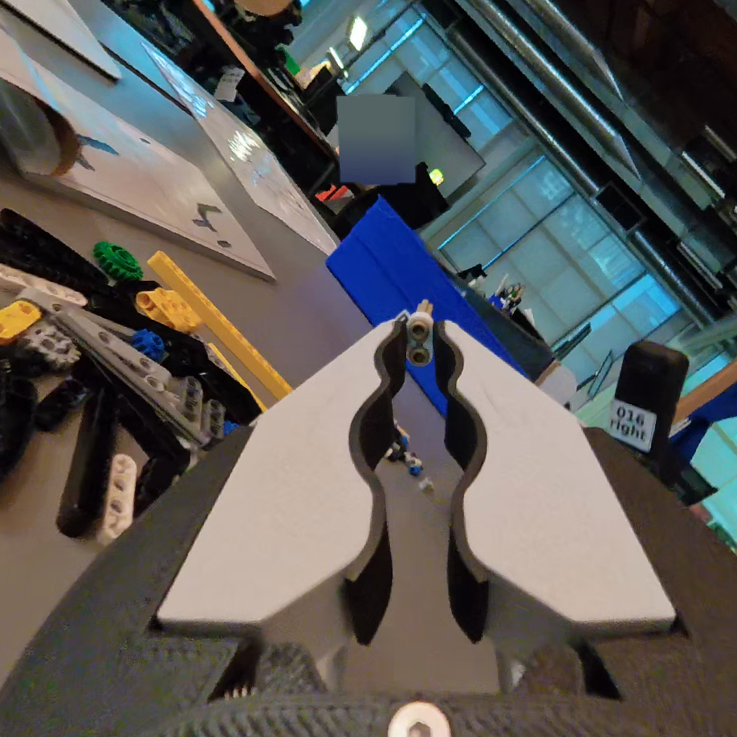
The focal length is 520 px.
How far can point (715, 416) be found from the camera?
2487 millimetres

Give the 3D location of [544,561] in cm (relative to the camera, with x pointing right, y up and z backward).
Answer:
(2.5, -2.7, -6.8)

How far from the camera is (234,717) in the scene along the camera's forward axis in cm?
5.2

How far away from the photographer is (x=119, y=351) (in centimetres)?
20.0

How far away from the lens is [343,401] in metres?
0.10

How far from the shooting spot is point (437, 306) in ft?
1.91

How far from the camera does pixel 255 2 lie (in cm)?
45.5

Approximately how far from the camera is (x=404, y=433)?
1.330 ft

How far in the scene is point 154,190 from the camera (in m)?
0.35

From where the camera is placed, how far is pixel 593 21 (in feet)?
15.02

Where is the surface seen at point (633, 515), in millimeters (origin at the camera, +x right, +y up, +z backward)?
(40, -22, -74)

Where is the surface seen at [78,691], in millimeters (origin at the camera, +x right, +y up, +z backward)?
(-31, -35, -61)
